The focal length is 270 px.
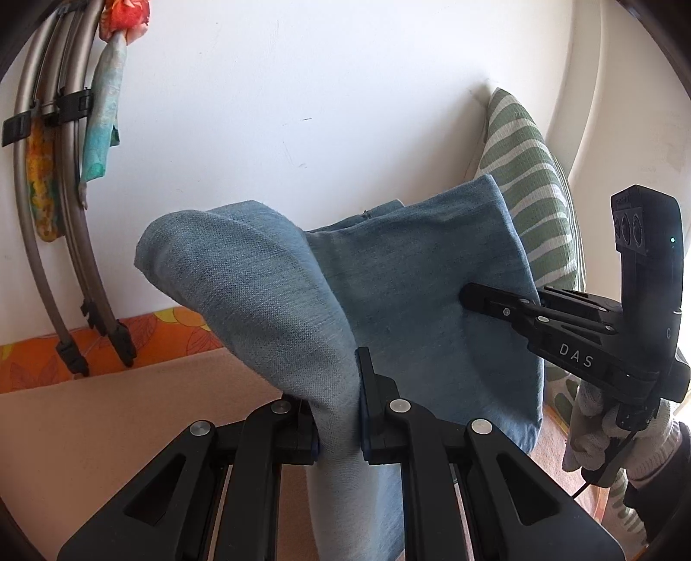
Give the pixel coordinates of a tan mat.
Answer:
(108, 423)

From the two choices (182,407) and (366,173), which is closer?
(182,407)

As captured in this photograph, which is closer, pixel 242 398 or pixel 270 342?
pixel 270 342

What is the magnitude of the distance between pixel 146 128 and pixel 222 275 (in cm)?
22.8

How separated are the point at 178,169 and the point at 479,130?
0.486m

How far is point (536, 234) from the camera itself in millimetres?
356

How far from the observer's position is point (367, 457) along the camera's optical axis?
6.6 centimetres

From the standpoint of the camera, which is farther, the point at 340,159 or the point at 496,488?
the point at 340,159

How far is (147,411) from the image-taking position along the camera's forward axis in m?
0.166

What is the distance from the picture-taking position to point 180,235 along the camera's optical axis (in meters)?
0.069

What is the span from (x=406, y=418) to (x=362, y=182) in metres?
0.322

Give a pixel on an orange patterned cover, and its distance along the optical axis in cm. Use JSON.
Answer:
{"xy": [143, 341], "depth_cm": 22.8}

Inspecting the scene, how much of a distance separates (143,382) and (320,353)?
8.62 inches

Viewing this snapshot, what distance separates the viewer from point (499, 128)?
0.341m

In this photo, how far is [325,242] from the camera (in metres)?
0.193

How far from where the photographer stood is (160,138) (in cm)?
17.7

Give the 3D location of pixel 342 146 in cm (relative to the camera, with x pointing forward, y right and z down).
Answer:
(29.0, 0.0, -17.2)

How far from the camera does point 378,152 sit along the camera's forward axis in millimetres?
319

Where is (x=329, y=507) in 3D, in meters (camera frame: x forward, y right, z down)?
(0.085, -0.006, 0.094)
